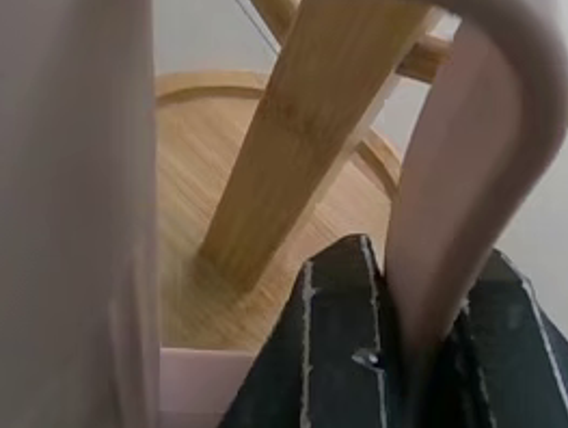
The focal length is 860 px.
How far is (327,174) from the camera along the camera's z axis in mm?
175

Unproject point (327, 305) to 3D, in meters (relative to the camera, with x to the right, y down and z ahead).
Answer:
(0.004, 0.008, 0.074)

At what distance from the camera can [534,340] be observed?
7.0 centimetres

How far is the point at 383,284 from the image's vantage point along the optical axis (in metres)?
0.08

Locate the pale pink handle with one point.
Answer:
(456, 115)

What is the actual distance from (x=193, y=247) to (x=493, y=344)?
174mm

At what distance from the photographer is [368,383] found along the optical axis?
6.6 centimetres

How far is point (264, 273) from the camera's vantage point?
230 millimetres

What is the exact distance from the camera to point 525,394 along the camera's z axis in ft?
0.22

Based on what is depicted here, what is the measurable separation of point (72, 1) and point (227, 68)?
227 millimetres

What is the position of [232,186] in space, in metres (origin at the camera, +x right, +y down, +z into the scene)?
(-0.012, -0.007, 0.203)

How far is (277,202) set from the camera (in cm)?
19.2

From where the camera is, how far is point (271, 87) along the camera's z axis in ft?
0.52
